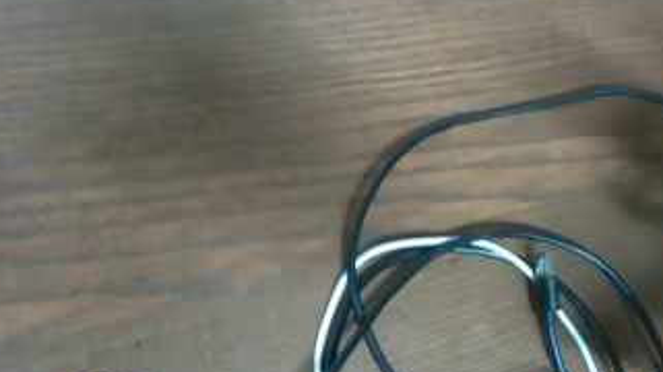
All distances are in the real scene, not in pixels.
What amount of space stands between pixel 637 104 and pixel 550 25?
0.072m

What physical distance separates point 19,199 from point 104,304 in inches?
2.31

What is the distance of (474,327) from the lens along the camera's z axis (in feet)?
1.068

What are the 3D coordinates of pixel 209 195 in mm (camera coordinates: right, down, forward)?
(-54, 4, 330)

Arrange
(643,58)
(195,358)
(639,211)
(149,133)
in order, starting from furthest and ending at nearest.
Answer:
(643,58)
(639,211)
(149,133)
(195,358)

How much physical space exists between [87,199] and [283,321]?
0.332 ft

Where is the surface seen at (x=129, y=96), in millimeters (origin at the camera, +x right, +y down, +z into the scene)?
(-92, -42, 340)

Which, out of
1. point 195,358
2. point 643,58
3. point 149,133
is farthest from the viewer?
point 643,58

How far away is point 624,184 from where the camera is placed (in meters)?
0.364

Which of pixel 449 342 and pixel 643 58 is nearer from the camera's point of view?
pixel 449 342

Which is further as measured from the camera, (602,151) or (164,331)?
(602,151)

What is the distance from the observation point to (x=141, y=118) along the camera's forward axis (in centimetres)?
33.8

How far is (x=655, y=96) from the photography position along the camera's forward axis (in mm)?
385

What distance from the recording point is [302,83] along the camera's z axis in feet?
1.164

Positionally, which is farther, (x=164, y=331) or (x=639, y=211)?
(x=639, y=211)

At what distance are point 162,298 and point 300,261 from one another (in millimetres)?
61

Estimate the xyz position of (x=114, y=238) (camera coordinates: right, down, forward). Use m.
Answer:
(-0.092, 0.023, 0.318)

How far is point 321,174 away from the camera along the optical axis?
340 millimetres

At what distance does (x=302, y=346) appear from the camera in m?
0.313

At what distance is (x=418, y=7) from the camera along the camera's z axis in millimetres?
382

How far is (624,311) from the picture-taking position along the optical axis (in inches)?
13.34

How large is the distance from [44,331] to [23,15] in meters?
0.148

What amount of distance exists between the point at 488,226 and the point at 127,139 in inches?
7.05
